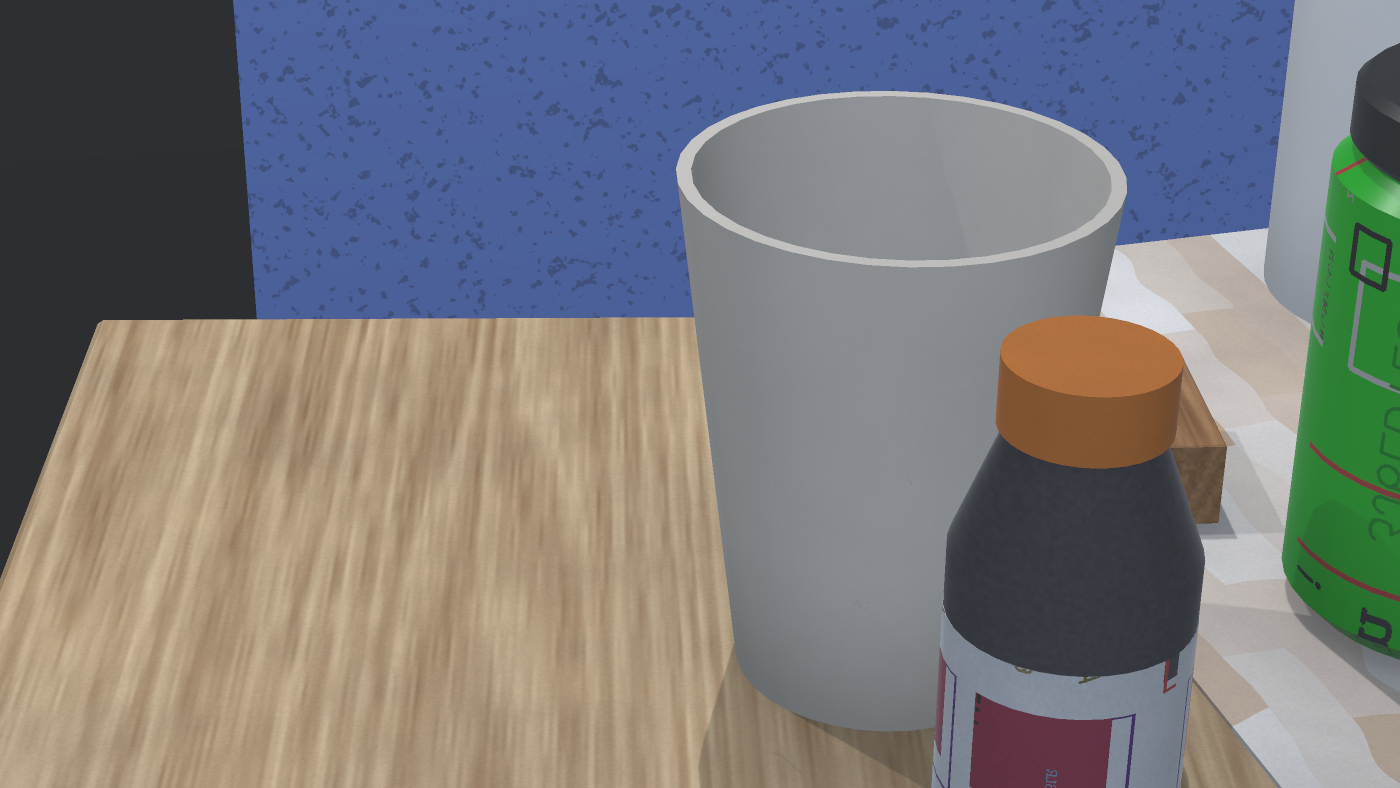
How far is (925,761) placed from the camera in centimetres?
54.9

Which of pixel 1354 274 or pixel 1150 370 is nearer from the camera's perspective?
pixel 1150 370

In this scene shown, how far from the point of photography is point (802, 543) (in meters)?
0.537

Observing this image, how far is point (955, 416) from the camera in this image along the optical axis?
515 mm

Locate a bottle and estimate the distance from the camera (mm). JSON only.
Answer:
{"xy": [1072, 572], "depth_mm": 442}

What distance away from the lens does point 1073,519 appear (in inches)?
17.35

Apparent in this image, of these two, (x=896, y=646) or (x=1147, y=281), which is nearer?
(x=896, y=646)

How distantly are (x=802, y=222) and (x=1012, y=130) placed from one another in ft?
0.160

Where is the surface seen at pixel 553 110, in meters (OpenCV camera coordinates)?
(-0.059, -0.114, 1.084)

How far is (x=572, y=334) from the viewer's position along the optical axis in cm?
72.0

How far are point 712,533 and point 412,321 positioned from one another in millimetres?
137

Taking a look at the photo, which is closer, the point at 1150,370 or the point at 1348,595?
the point at 1150,370

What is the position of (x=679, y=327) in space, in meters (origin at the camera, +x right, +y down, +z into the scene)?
(-0.005, -0.018, 0.725)

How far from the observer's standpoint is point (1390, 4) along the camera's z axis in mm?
677

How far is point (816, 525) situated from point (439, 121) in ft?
1.913

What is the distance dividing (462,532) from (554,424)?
57mm

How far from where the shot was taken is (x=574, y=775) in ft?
1.782

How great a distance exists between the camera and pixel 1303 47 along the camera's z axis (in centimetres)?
70.9
